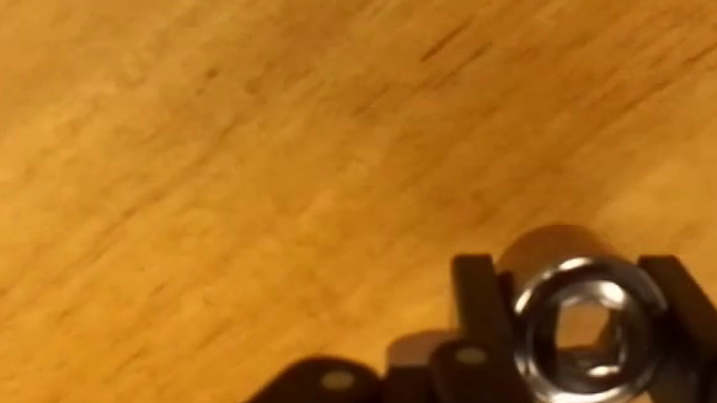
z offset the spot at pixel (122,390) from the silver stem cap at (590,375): 4.6cm
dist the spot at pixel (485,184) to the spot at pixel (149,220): 7.2cm
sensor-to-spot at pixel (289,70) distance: 18.7cm
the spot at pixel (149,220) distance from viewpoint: 19.5cm
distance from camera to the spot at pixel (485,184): 18.7cm
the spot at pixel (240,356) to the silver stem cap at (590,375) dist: 7.9cm
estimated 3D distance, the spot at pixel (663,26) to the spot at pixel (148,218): 11.4cm
